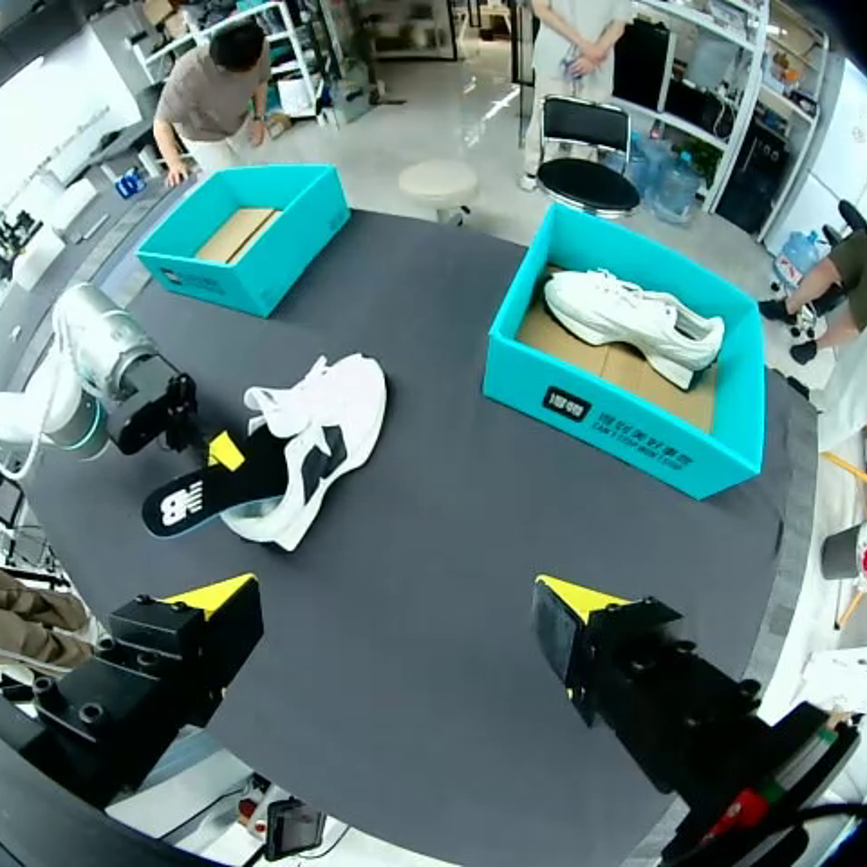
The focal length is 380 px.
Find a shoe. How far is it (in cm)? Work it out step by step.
Location: (327, 419)
Edge pixels: (287, 550), (323, 358)
Size in the image = √((323 − 287)² + (550 − 358)²) = 195 px
Physical size ≈ 25.5 cm
Distance from the camera = focal length × physical size / size in the image = 380 × 25.5 / 195 = 49.7 cm
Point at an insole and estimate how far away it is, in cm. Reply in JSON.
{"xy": [195, 497], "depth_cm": 36.1}
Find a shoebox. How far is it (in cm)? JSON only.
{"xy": [698, 438], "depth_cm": 32.1}
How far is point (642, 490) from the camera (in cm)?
44.0
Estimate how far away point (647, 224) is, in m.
1.56
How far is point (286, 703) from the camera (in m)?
0.41
